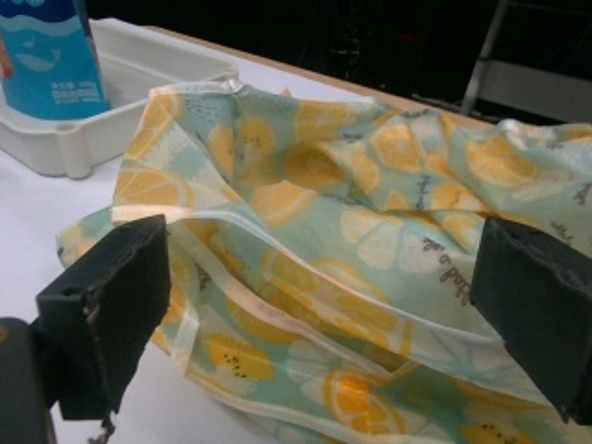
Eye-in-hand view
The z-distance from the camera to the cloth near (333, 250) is 13.2 cm.
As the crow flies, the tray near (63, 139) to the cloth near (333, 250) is 21.4 cm.
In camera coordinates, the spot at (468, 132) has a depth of 29.1 cm.
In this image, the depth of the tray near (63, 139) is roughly 25.5 cm.
